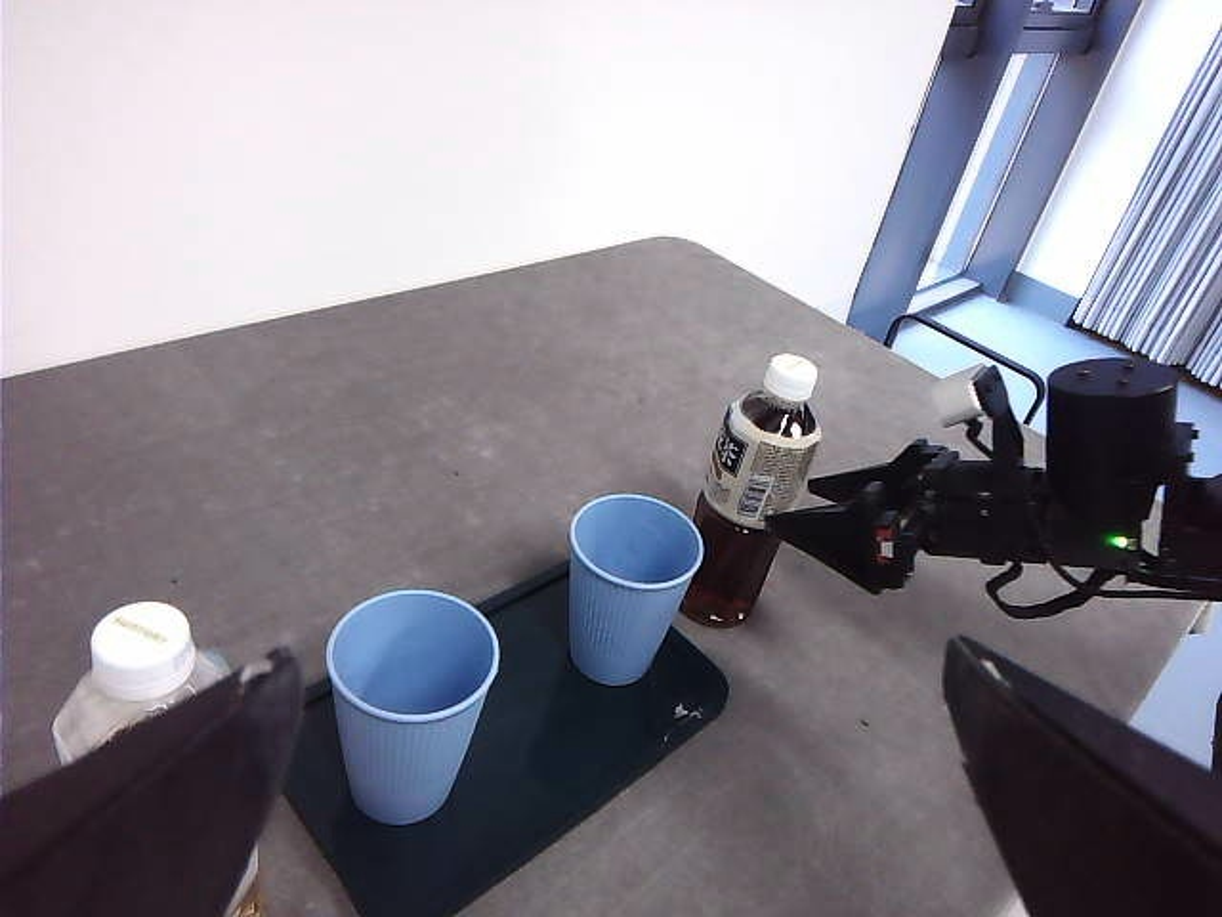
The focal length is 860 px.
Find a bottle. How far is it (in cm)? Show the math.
Position in the image: (770, 434)
Endpoints: (707, 475), (792, 504)
Apparent size = √((792 - 707)² + (504 - 475)²) = 90 px
Actual size ≈ 6.0 cm
Depth = focal length × actual size / apparent size = 860 × 6.0 / 90 = 57.3 cm
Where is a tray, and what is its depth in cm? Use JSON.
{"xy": [562, 740], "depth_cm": 53.7}
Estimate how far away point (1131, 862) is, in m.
0.08
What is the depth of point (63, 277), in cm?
70.9
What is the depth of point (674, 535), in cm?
56.2
